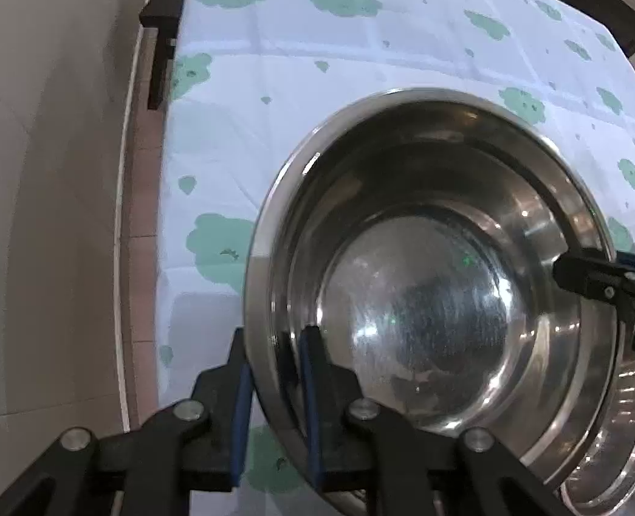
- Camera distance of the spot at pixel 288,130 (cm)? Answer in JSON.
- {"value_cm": 24.9}
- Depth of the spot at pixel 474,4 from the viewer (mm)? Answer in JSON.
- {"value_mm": 362}
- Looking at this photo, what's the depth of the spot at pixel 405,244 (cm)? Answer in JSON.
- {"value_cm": 18.2}
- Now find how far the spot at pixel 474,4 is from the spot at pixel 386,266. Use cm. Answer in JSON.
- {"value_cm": 41.0}
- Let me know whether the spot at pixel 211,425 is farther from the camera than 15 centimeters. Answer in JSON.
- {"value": false}
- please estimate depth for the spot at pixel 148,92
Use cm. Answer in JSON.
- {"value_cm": 107.2}
